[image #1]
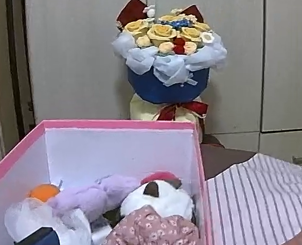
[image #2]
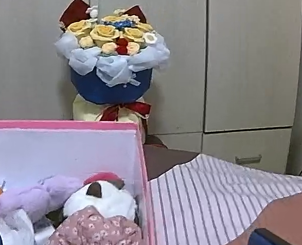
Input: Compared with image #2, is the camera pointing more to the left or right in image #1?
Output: left
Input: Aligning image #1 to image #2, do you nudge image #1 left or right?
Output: left
